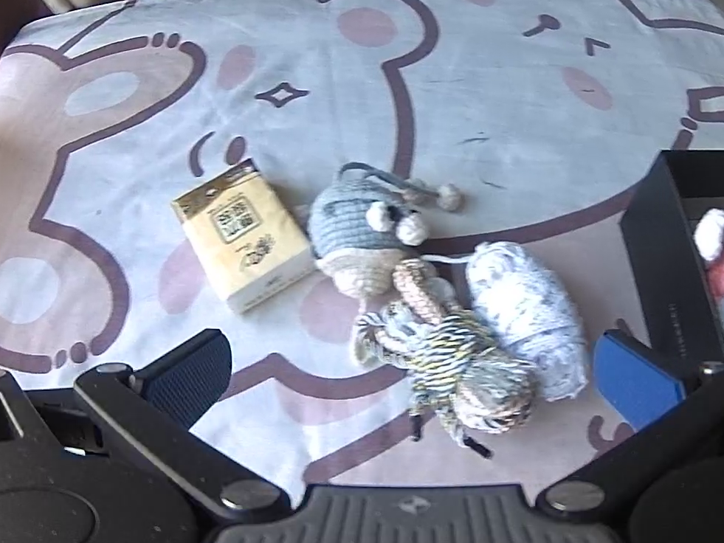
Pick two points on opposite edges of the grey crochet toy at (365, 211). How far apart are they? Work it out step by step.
Physical size ≈ 5.3 cm
Opposite edges: (332, 183), (413, 252)
Size in pixels = sqrt((413 - 332)^2 + (252 - 183)^2) = 106 px
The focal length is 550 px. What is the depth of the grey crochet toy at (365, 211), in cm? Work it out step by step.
Depth = focal length * physical size / size in pixels = 550 * 5.3 / 106 = 27.5 cm
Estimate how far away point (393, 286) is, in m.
0.287
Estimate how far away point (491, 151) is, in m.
0.350
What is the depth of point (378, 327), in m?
0.266
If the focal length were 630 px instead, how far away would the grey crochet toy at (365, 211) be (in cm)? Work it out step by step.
Depth = focal length * physical size / size in pixels = 630 * 5.3 / 106 = 31.5 cm
